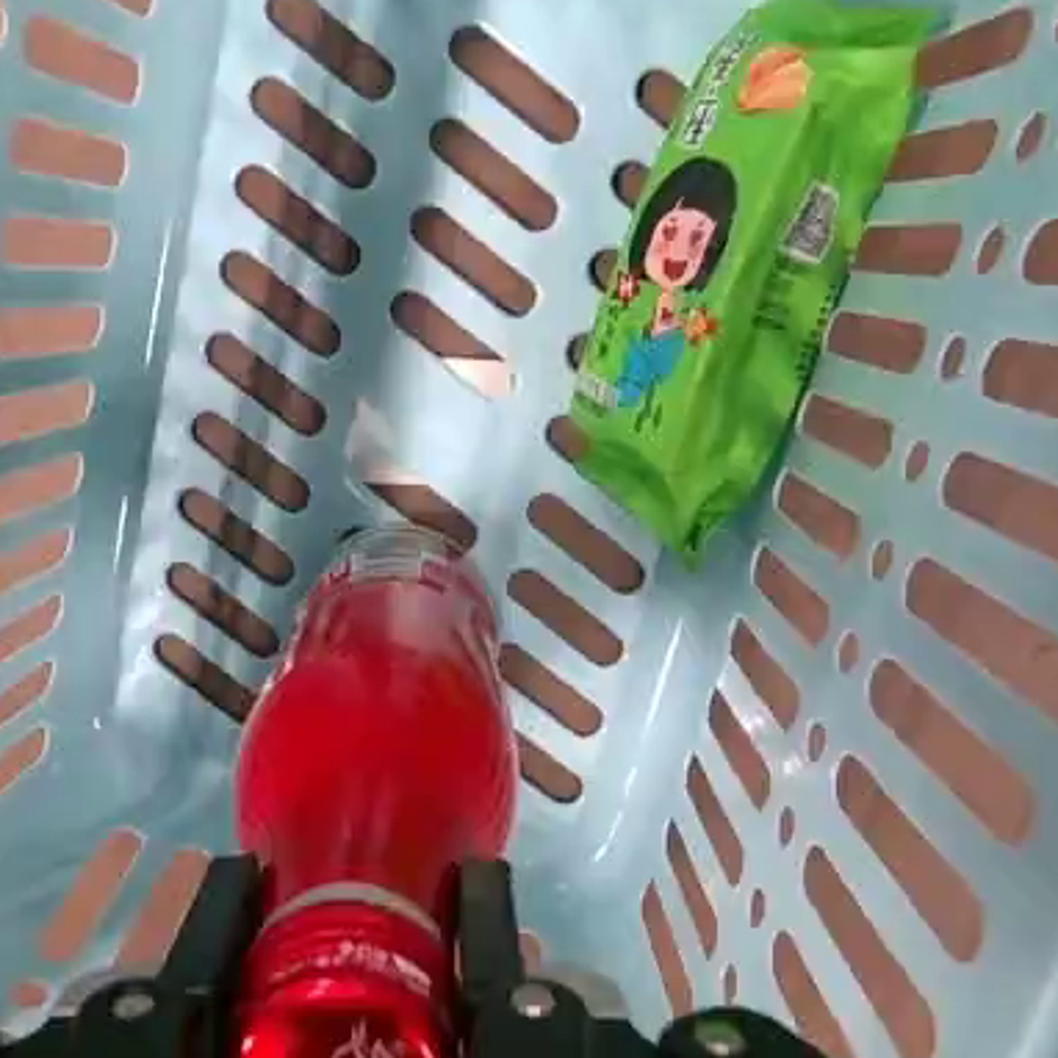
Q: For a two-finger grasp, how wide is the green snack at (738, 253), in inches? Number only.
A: 2.0
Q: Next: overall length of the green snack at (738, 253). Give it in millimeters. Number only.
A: 119
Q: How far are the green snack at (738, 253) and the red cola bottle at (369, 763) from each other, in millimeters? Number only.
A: 135
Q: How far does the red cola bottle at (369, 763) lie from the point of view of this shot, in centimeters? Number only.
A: 15.9
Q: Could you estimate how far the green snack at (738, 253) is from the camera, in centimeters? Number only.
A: 22.4
